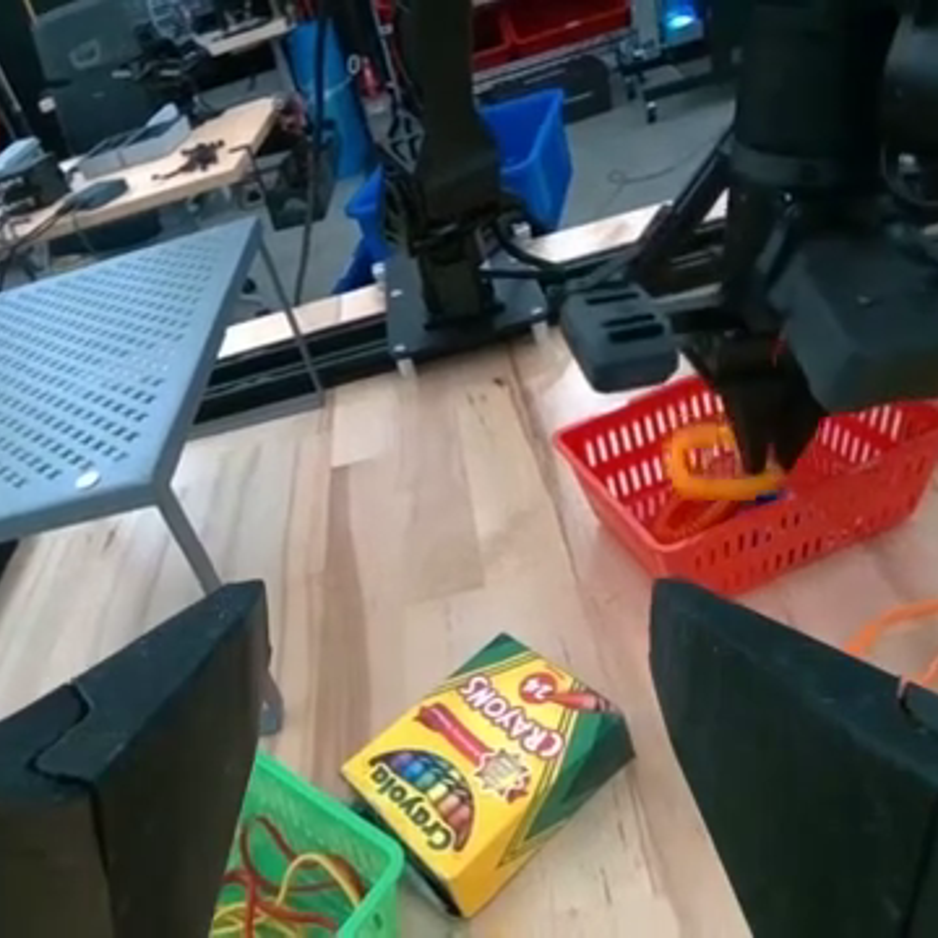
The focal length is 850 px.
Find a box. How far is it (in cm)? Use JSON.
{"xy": [498, 754], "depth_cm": 33.4}
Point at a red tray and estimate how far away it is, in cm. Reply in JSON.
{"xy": [858, 483], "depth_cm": 36.7}
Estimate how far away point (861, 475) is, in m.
0.363
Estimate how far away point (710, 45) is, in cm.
356.3
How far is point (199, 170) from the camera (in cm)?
175.3
